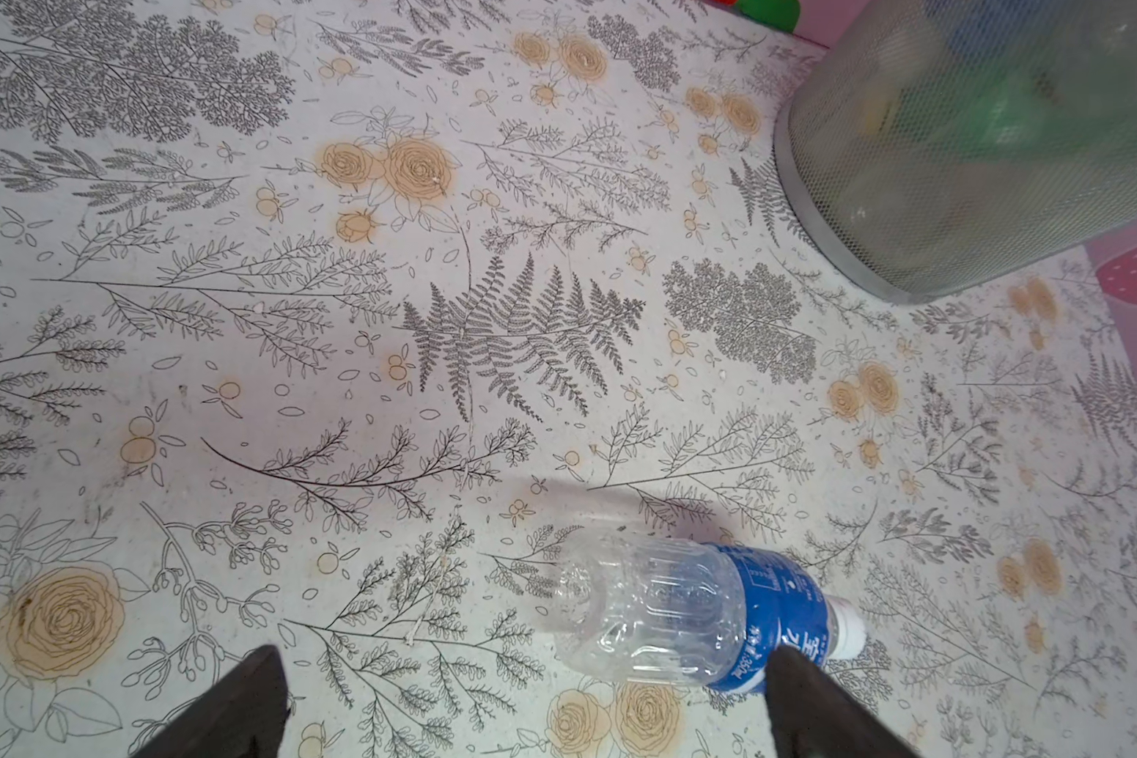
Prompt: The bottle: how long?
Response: 6.5 inches

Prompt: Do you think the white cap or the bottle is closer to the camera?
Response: The bottle

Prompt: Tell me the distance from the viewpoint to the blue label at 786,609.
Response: 8.7 inches

